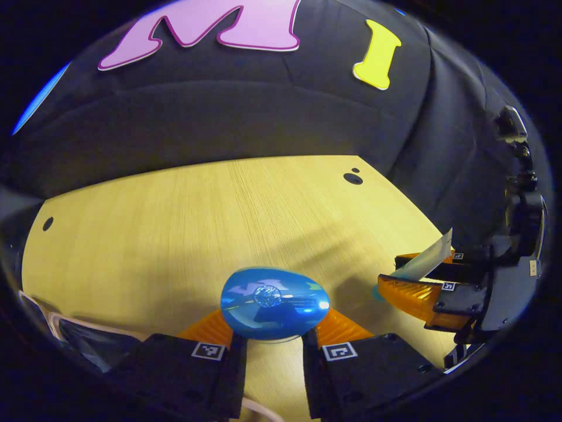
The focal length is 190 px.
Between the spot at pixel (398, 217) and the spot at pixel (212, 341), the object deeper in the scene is the spot at pixel (398, 217).
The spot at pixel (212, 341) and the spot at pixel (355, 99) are 21.4 inches apart.
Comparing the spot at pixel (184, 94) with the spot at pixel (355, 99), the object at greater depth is the spot at pixel (355, 99).
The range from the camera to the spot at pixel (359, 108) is 15.7 inches.
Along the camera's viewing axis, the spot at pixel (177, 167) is 15.7 inches out.
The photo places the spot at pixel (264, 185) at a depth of 15.7 inches.
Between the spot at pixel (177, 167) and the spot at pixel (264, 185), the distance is 8.8 inches.
